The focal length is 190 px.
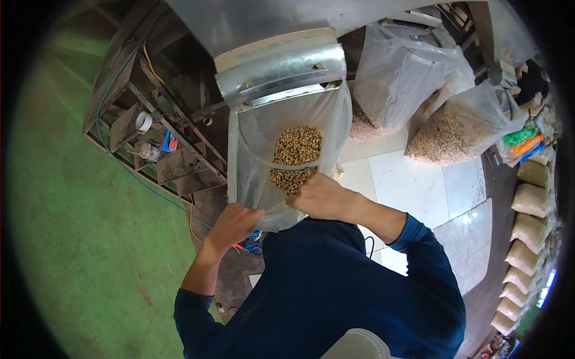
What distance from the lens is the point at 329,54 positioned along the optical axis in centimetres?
35.1

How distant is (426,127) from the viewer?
1.14m

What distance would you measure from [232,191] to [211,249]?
0.15 metres

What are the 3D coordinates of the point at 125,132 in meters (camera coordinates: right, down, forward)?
(-0.903, -0.262, 0.694)

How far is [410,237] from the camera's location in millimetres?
296

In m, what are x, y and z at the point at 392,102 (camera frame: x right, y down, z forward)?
(0.509, -0.380, 0.746)

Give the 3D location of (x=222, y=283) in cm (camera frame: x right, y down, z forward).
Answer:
(-65.5, 102.2, 152.6)

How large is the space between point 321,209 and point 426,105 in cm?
177.7

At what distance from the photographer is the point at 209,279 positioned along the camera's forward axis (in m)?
0.33

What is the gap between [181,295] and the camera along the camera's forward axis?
32.1 cm

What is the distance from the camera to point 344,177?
140.9 cm

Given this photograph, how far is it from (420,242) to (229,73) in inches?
21.98

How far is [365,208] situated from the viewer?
0.32m

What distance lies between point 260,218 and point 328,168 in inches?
7.29

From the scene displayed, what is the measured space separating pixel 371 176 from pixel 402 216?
1.18m

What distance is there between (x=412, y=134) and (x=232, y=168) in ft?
5.34

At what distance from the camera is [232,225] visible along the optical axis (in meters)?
0.37

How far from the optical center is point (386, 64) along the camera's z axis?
22.73 inches
